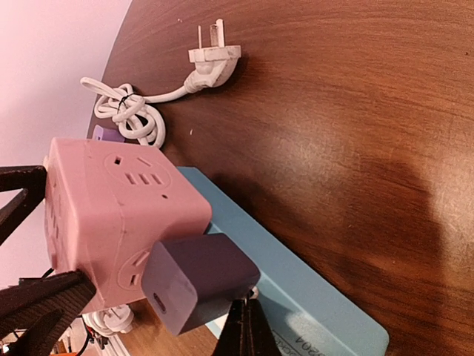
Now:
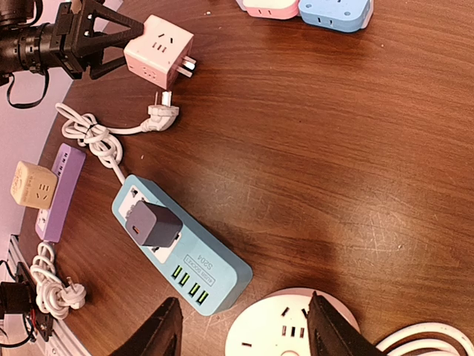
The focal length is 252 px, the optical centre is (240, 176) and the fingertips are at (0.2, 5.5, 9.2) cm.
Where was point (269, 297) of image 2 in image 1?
out of view
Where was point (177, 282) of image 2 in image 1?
out of view
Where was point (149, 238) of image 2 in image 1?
[188, 324]
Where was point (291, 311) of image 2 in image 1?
out of view
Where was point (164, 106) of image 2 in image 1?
[215, 47]
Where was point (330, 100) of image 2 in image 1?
out of view
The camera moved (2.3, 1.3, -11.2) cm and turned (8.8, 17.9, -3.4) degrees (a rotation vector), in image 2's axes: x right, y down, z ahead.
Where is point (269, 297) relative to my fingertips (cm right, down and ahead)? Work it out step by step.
Match in image 1: out of view, so can't triangulate
Depth ≈ 16.0 cm
Right of the camera ≈ 2.0 cm
Down from the camera ≈ 8.4 cm
From the fingertips = (right, down, depth) − fingertips = (2.0, 8.4, 16.0) − (0.2, 5.5, 9.2) = (1.8, 2.9, 6.8) cm
If I closed now, would that point be between the fingertips? no
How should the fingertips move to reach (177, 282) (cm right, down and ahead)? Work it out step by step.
Match in image 1: out of view, so can't triangulate
Depth ≈ 19.0 cm
Right of the camera ≈ -5.2 cm
Down from the camera ≈ 8.7 cm
From the fingertips = (right, down, depth) − fingertips = (-5.2, 8.7, 19.0) − (0.2, 5.5, 9.2) = (-5.4, 3.2, 9.8) cm
If I closed now, would that point be between the fingertips? no
